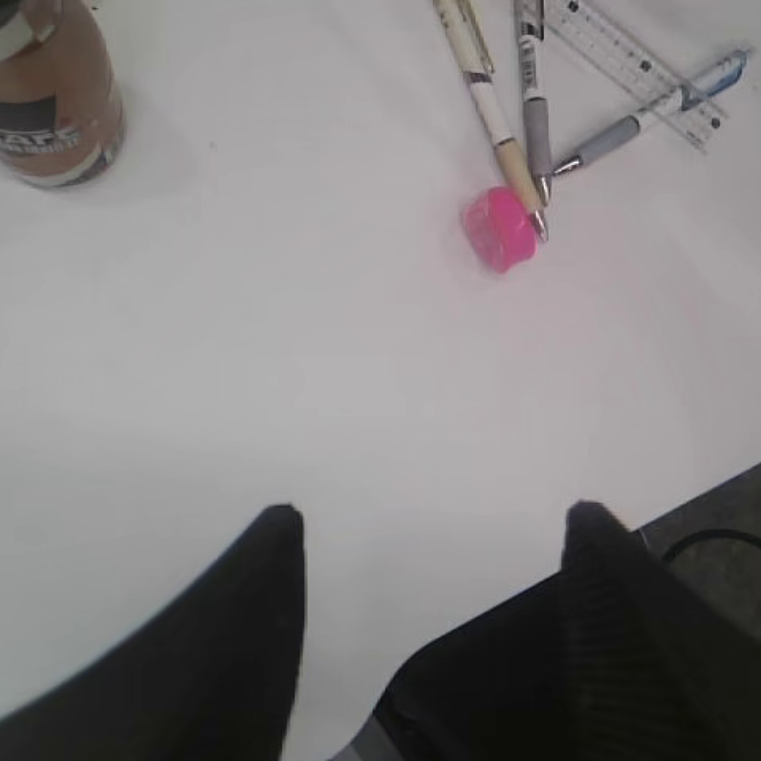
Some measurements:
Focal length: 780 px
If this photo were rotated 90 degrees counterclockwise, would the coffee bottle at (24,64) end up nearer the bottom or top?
Bottom
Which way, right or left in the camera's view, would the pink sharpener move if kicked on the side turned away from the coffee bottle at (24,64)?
Left
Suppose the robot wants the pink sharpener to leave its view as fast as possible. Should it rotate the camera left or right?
Left
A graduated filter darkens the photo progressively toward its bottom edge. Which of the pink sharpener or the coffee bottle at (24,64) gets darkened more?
The pink sharpener
